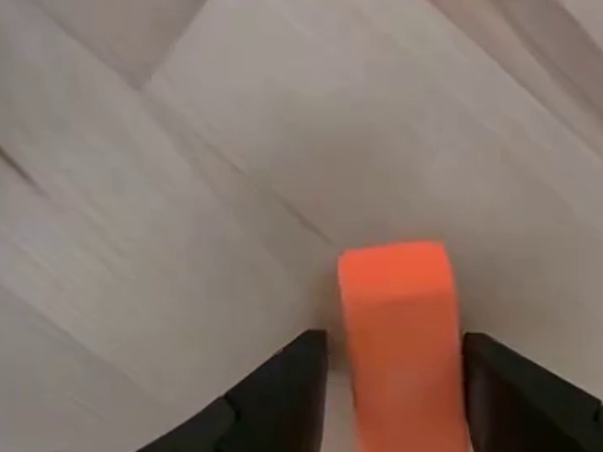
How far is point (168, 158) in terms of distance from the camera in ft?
0.335

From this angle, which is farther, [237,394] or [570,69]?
[570,69]

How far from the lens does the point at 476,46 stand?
99mm

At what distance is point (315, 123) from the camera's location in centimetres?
10.1

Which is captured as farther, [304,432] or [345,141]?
[345,141]

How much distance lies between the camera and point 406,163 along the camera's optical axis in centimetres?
10.1

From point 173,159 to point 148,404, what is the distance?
48 mm

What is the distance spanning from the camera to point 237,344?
0.106 m

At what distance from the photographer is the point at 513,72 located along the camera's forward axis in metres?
0.099

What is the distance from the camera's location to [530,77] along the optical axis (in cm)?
9.9

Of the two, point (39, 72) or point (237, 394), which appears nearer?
point (237, 394)

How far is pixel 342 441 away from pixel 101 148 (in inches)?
2.88

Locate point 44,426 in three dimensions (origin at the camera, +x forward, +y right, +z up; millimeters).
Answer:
(109, -51, -40)

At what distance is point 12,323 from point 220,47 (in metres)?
0.065

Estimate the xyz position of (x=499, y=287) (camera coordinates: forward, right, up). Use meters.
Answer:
(0.103, 0.039, -0.012)

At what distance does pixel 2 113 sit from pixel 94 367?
50 mm

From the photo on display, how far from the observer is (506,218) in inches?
4.01

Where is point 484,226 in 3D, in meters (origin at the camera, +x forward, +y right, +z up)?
(0.102, 0.035, 0.000)

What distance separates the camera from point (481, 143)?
0.100 meters

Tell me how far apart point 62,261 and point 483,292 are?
0.080 m

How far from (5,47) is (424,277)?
0.084m
